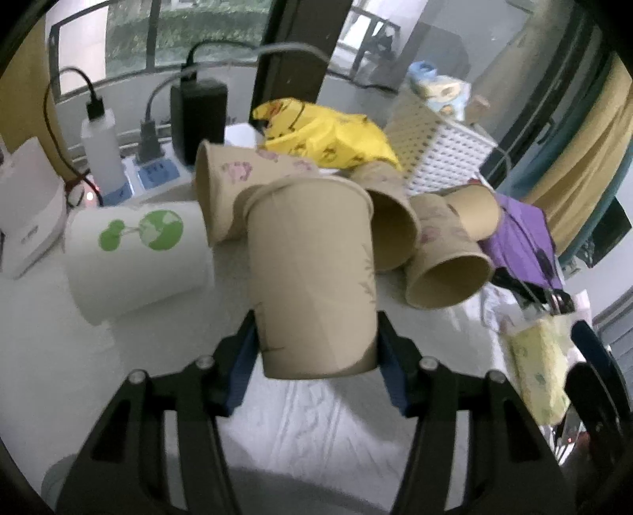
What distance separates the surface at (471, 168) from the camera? 8.8 in
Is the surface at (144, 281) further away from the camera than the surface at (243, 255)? no
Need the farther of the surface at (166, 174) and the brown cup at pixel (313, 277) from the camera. the surface at (166, 174)
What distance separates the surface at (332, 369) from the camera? 3.2 in
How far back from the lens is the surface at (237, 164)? 5.1 in
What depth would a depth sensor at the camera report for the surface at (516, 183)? 28.5 in
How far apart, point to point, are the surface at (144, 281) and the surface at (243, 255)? 3.1 in
